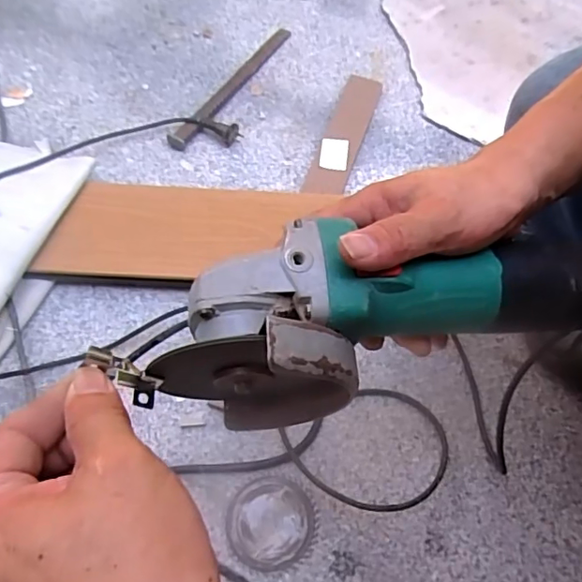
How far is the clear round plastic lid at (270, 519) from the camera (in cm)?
59.8
